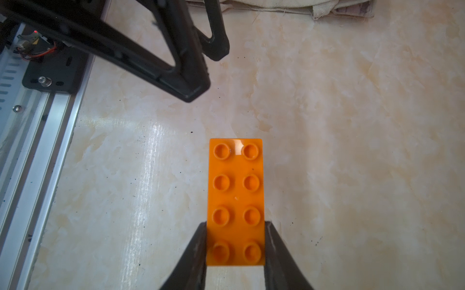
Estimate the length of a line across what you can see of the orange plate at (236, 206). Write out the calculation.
Actual span ≈ 3.0 cm
Edges: (207, 202), (263, 202)
Span in pixels = 263 - 207 = 56 px
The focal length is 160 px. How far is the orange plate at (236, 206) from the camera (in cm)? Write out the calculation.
Distance = focal length · actual span / span in pixels = 160 · 3.0 / 56 = 8.6 cm
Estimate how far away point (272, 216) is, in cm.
21.9
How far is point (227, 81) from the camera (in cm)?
25.8
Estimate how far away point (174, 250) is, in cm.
20.4
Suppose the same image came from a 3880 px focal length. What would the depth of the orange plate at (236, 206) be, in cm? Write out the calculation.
Distance = focal length · actual span / span in pixels = 3880 · 3.0 / 56 = 207.9 cm
